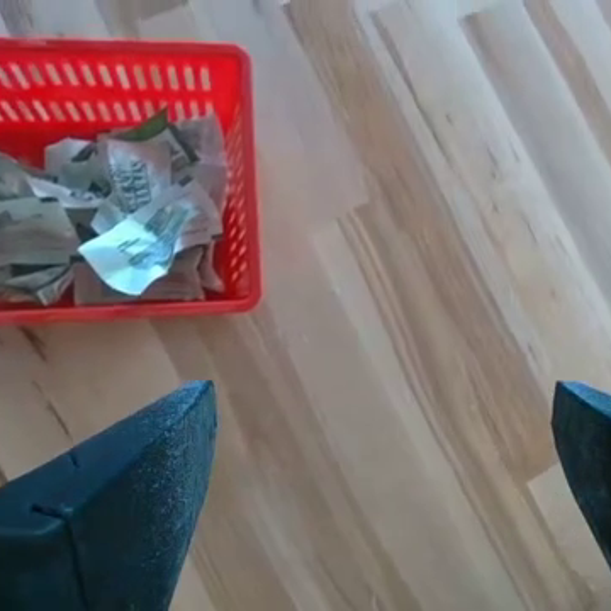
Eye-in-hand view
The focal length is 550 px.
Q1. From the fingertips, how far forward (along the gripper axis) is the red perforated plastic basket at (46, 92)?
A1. About 6.5 in

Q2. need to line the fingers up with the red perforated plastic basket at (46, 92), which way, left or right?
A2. Left

